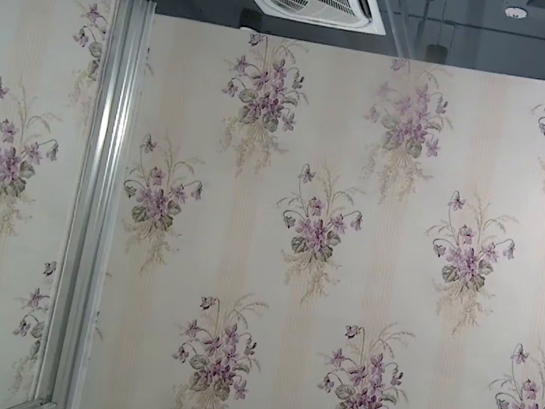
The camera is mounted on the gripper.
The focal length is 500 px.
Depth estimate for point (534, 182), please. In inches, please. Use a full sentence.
Relative to the camera, point (534, 182) sits at a depth of 24.6 in.
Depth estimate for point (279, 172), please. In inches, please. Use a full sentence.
Relative to the camera, point (279, 172) sits at a depth of 29.4 in.
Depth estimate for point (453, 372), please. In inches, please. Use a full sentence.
Relative to the camera, point (453, 372) sits at a depth of 25.3 in.
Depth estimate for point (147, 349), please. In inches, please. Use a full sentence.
Relative to the camera, point (147, 349) sits at a depth of 30.9 in.
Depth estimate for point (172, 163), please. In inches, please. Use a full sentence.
Relative to the camera, point (172, 163) sits at a depth of 31.3 in.
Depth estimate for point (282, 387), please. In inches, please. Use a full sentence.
Relative to the camera, point (282, 387) sits at a depth of 28.3 in.
